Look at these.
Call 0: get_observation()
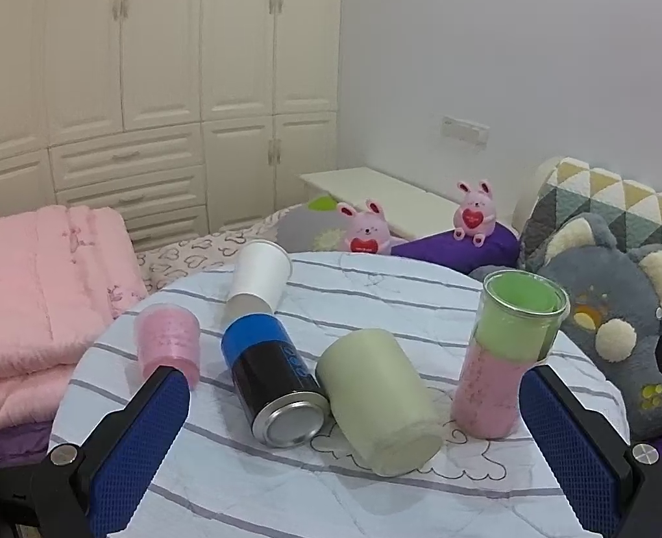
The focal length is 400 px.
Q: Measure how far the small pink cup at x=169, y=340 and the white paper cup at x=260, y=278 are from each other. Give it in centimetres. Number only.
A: 13.2
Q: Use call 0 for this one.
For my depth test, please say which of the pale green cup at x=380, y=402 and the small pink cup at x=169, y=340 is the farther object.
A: small pink cup
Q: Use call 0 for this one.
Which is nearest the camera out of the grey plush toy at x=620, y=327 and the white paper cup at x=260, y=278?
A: white paper cup
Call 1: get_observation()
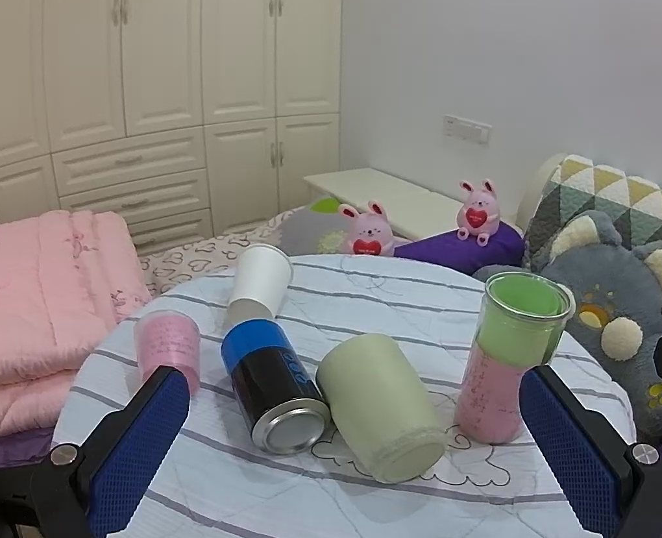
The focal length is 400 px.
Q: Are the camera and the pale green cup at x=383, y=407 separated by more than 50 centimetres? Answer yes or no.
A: No.
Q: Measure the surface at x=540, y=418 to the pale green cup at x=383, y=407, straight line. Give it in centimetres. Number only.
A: 18.5
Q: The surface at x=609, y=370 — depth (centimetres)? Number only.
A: 68.3
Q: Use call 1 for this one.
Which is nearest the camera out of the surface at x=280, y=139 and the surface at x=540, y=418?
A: surface at x=540, y=418
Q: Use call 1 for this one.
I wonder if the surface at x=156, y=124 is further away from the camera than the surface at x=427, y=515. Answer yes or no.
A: Yes.
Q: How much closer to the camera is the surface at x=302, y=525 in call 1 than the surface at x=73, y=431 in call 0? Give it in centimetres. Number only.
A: 5.0
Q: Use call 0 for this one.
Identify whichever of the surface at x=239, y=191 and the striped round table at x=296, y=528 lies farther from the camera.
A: surface at x=239, y=191
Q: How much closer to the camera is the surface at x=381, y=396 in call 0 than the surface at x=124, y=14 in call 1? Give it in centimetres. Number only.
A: 112.0
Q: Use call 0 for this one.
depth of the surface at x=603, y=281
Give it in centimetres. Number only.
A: 73.9
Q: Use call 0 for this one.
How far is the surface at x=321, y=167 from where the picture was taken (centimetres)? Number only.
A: 231.5
